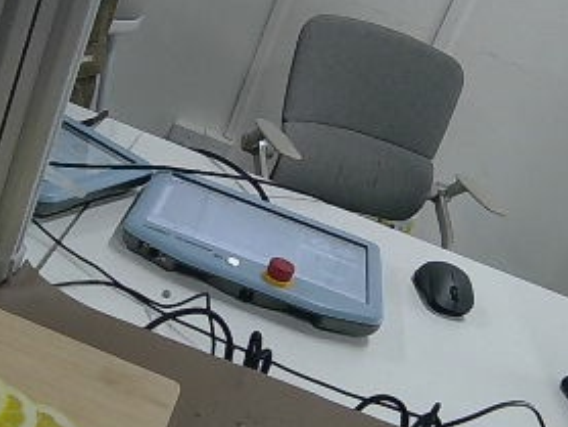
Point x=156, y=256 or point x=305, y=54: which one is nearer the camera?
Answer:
point x=156, y=256
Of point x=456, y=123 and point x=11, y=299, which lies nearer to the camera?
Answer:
point x=11, y=299
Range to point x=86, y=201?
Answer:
106 centimetres
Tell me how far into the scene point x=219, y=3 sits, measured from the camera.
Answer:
249 centimetres
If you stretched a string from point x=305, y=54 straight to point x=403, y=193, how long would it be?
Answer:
40 centimetres
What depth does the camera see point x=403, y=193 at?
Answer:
220 centimetres
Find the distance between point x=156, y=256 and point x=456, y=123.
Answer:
172 centimetres
